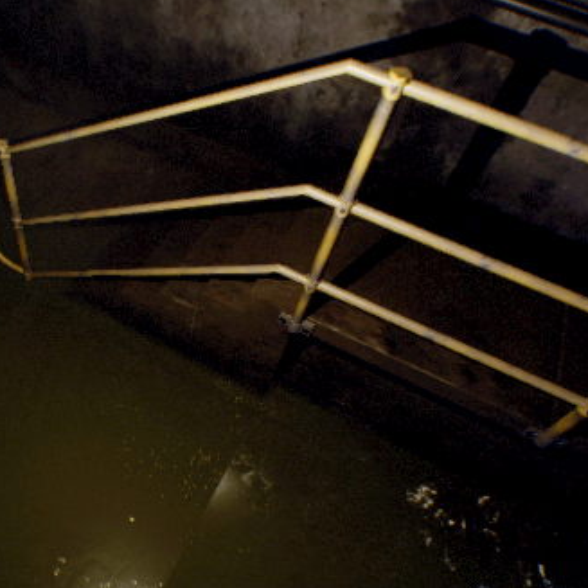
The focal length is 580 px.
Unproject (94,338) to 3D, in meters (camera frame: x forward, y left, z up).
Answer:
(3.61, 1.32, -0.30)

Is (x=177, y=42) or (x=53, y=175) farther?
(x=53, y=175)

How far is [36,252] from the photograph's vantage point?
3764mm

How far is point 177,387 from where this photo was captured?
354 centimetres

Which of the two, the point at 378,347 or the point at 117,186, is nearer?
the point at 378,347

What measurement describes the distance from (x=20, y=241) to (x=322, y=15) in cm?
213

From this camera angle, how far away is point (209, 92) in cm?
389

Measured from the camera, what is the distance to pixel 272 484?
330cm

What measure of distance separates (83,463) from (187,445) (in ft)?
2.03

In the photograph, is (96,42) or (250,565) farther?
(96,42)

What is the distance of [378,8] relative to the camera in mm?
3226

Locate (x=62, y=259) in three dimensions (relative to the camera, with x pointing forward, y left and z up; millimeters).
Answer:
(3776, 1601, 233)

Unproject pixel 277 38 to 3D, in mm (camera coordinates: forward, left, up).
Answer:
(3504, 127, 1457)

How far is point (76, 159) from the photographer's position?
413 centimetres

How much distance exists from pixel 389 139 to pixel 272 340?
1.47m

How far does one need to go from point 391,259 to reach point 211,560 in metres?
1.88

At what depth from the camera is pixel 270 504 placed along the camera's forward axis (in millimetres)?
3221

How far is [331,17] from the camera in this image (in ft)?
10.9

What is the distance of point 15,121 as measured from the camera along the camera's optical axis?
4187 mm

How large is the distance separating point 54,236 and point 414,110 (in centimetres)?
243

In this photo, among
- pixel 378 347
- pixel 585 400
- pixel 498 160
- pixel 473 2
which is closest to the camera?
pixel 585 400

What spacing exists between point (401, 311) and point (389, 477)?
1041 millimetres

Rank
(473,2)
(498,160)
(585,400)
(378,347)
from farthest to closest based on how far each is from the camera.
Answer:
(498,160)
(473,2)
(378,347)
(585,400)
